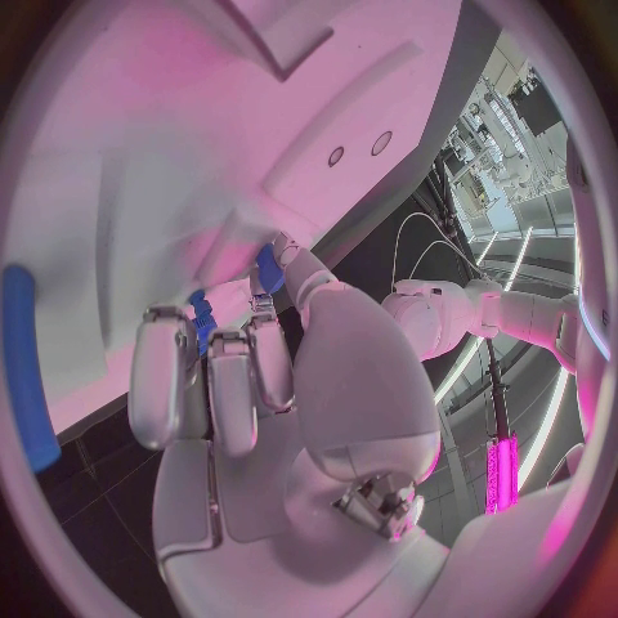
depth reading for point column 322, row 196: 12.6cm.
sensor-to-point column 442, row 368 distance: 98.3cm.
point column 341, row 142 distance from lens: 8.2cm.
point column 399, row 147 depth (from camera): 13.2cm.
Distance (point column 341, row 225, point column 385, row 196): 11.4cm.
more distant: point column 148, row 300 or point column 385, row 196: Point column 385, row 196.
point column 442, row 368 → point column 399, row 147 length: 132.9cm.
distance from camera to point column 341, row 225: 25.5cm.
